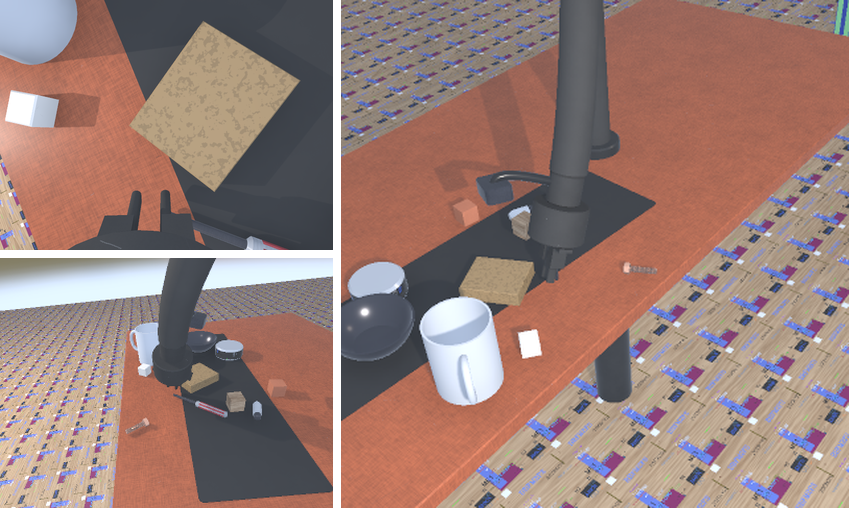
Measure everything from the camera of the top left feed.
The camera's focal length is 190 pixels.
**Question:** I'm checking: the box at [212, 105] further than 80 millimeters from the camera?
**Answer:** yep

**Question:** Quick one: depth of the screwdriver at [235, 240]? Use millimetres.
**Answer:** 142 millimeters, roughly.

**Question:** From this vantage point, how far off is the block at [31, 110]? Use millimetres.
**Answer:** Somewhere near 158 millimeters.

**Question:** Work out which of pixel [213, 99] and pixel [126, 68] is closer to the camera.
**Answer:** It's pixel [213, 99].

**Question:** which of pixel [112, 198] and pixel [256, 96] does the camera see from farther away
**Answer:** It's pixel [112, 198].

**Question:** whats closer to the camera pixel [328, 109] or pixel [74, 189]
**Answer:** Pixel [328, 109], I think.

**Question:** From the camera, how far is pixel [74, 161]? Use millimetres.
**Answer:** Depth: 179 millimeters.

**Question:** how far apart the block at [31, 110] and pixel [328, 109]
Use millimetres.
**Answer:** It's about 230 millimeters.

